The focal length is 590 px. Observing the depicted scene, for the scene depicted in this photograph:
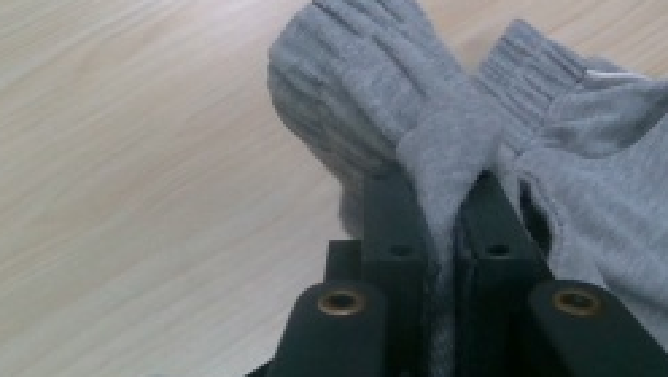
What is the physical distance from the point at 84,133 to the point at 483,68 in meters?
0.192

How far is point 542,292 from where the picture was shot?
73 mm

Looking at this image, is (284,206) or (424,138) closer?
(424,138)

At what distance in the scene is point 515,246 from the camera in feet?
0.265

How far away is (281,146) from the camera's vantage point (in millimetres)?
277

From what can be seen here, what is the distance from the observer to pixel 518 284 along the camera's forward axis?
0.078 m

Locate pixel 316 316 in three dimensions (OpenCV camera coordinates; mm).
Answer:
(-2, 15, 71)

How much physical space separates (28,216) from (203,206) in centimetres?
7.5

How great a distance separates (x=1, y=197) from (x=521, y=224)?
0.817ft

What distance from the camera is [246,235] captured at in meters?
0.256

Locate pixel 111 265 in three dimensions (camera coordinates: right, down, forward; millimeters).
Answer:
(-92, 32, 250)

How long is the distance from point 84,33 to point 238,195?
0.127 m

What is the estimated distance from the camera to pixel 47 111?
0.938ft

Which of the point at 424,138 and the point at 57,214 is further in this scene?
the point at 57,214

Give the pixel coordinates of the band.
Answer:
[391,76]

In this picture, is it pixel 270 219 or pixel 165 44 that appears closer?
pixel 270 219

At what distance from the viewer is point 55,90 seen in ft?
0.956

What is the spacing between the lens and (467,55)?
30.4 centimetres
